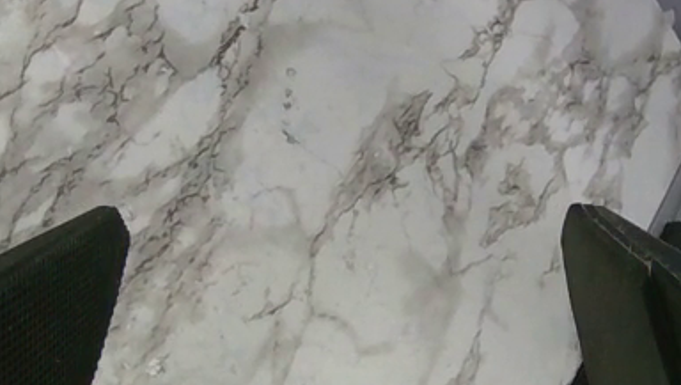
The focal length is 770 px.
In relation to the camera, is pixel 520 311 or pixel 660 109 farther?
pixel 660 109

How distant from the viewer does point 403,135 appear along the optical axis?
0.45 metres

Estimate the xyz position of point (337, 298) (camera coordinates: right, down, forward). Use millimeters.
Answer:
(-1, 55, 409)

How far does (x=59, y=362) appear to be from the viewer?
12.3 cm

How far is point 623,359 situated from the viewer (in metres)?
0.12

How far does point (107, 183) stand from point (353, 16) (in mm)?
179

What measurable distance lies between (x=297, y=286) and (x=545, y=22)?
0.29 metres

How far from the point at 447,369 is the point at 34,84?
0.880 ft

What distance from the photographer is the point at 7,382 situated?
10.7 centimetres

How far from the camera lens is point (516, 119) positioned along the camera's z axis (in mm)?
519

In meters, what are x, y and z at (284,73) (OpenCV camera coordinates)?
(-0.030, -0.064, 0.412)

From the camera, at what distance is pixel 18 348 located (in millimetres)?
109

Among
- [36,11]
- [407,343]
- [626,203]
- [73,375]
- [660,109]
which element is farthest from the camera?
[660,109]

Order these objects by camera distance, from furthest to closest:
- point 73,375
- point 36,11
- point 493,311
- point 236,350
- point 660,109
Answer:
point 660,109, point 493,311, point 236,350, point 36,11, point 73,375

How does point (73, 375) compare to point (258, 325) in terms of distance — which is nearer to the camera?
point (73, 375)

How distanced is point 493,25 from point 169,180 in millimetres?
265

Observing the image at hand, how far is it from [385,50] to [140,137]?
0.543 ft

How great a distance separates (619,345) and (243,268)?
0.28 metres

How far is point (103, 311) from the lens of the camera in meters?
0.14

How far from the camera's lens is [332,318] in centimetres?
40.6

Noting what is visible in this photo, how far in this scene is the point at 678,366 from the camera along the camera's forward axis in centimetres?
9.6

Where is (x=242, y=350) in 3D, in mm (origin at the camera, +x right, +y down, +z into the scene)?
(-46, 74, 373)
